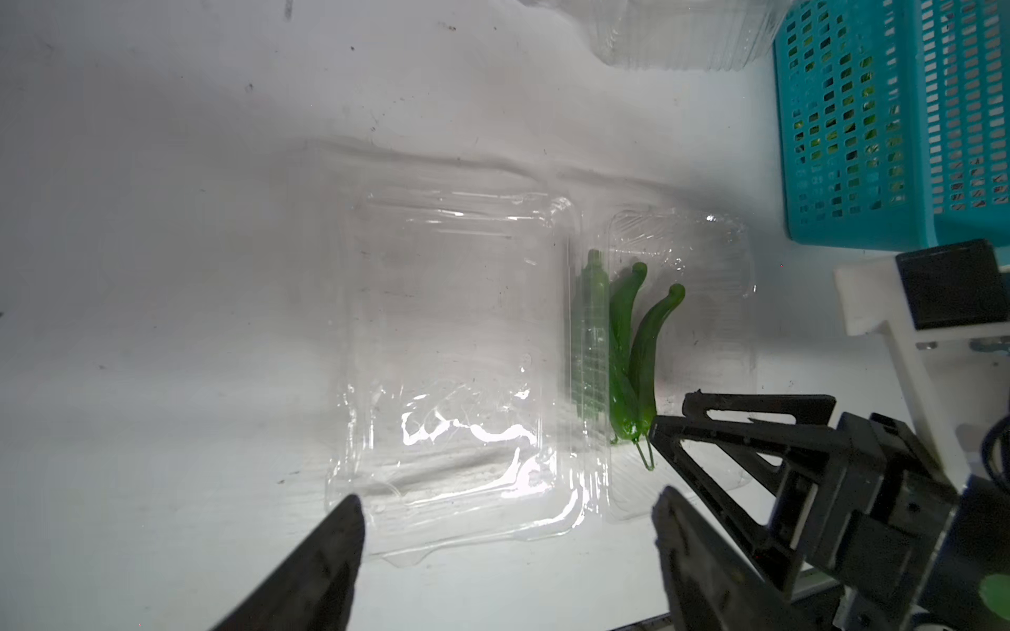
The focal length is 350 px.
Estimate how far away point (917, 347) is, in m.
0.14
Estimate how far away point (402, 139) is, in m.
0.20
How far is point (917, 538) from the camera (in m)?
0.12
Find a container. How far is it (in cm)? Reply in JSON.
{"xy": [464, 443], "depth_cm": 21.7}
